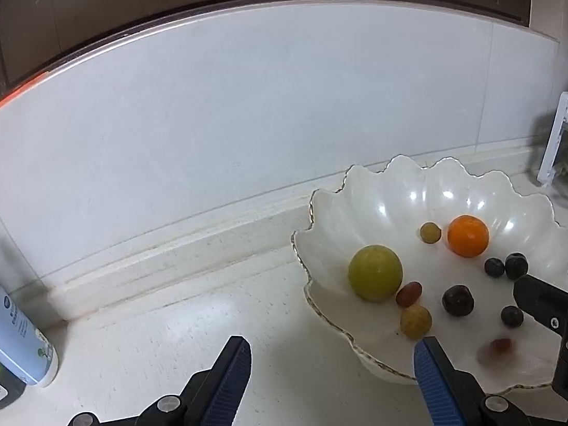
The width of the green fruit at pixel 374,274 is 0.046 m.
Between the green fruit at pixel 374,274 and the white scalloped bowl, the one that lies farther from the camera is the white scalloped bowl.
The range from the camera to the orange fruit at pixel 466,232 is 0.300 m.
